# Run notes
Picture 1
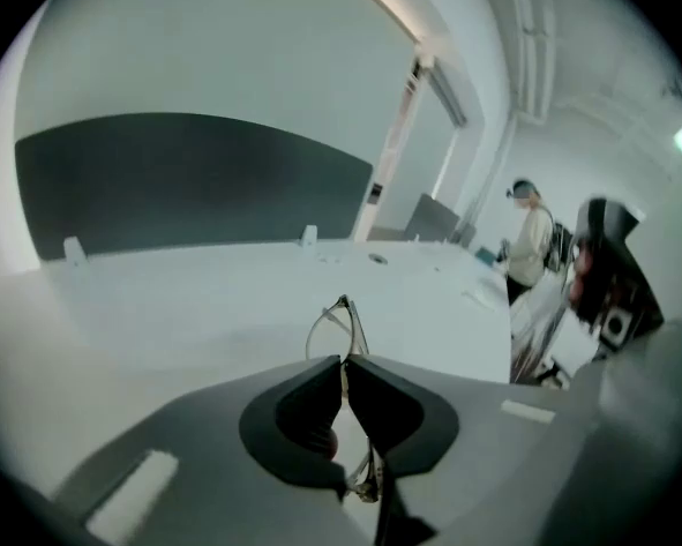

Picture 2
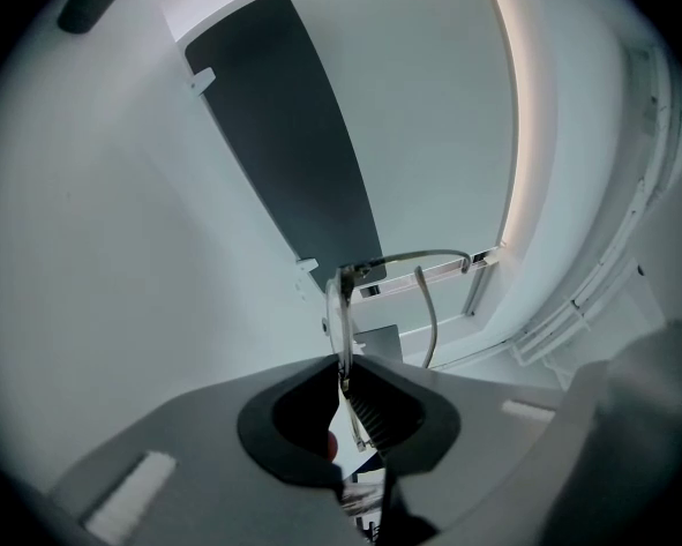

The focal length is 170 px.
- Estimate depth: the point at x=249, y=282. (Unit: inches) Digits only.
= 12.0
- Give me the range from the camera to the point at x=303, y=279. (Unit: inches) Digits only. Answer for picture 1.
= 13.8
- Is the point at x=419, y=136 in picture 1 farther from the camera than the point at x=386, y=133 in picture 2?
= yes
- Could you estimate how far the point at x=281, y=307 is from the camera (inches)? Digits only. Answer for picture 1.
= 10.6
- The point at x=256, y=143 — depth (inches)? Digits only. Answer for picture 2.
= 12.2
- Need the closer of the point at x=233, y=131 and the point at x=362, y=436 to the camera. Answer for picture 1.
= point at x=362, y=436
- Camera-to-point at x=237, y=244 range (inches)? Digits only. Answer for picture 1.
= 14.4
